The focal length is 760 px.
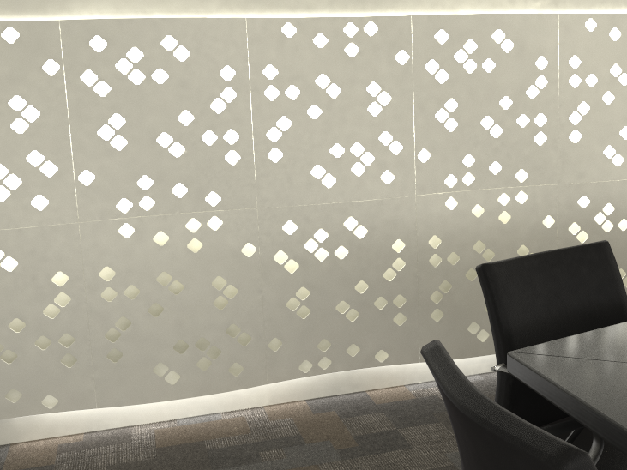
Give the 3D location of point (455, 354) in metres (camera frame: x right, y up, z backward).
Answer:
(0.55, -0.46, -2.95)

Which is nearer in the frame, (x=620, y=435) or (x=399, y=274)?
(x=620, y=435)

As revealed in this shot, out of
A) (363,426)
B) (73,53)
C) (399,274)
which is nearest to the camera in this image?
(73,53)

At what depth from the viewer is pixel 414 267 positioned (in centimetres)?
286

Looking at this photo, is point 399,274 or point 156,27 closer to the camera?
point 156,27

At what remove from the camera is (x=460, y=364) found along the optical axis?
3046 mm

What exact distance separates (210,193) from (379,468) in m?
1.09

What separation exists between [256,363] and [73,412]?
66 centimetres

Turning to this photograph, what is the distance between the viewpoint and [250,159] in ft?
8.68

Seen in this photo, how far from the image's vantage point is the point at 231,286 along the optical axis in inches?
109

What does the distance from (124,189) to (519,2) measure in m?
1.62

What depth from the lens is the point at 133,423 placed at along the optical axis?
277 centimetres

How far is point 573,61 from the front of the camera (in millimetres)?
2944

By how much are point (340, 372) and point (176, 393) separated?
626 millimetres

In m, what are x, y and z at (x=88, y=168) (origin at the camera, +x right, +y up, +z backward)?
(-0.74, 0.22, -2.53)

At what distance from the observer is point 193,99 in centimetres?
256

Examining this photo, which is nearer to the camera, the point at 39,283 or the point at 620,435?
the point at 620,435

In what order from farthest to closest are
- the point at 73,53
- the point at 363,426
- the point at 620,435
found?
1. the point at 363,426
2. the point at 73,53
3. the point at 620,435

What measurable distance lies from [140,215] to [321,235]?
2.15ft

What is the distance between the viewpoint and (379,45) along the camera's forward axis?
2696 mm

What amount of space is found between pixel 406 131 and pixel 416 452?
1121 millimetres

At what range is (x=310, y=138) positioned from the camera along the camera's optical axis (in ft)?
8.78

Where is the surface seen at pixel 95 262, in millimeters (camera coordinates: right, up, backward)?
(-730, -93, -2583)
